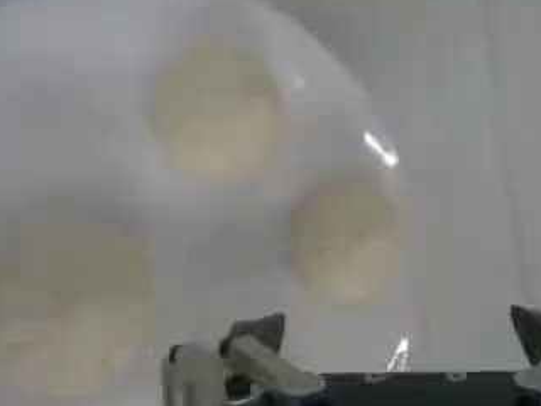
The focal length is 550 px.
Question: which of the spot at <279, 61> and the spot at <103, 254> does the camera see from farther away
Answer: spot at <279, 61>

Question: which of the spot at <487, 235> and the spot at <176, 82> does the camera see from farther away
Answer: spot at <487, 235>

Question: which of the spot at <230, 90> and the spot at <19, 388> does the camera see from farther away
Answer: spot at <230, 90>

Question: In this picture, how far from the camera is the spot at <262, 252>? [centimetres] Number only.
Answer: 35.5

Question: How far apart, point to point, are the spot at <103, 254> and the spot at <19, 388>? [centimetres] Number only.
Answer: 7.0

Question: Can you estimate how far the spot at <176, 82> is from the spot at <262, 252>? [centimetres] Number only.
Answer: 11.5

